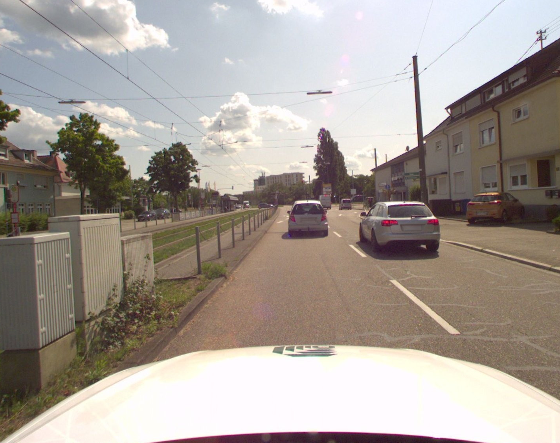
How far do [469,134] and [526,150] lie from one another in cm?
669

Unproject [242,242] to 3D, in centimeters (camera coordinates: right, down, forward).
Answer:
(-127, 71, 1334)

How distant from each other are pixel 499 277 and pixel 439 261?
6.84 ft

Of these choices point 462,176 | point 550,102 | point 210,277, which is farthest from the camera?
point 462,176

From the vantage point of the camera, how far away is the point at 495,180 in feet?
75.6

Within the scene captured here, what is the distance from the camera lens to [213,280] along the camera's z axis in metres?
7.00

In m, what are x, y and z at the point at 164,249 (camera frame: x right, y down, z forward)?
(-4.14, 0.97, 14.08)

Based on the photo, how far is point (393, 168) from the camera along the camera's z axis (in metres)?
59.8

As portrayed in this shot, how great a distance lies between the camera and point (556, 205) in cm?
1718

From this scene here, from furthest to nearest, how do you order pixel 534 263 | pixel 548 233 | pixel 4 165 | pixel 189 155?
1. pixel 189 155
2. pixel 4 165
3. pixel 548 233
4. pixel 534 263

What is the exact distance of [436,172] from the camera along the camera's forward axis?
3215 centimetres

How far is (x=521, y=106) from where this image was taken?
19.7 metres

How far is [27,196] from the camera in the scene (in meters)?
40.1

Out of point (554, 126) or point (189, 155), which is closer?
point (554, 126)

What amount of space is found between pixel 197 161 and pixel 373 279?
72357mm

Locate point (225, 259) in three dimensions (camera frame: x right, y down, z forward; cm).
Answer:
(-122, 85, 885)

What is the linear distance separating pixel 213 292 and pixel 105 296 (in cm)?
247

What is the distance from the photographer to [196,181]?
73.3m

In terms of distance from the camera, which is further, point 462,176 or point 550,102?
point 462,176

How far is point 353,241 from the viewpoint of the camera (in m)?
14.2

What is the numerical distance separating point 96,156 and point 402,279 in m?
41.0

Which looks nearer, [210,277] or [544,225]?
[210,277]

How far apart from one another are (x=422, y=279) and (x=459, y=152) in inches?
952
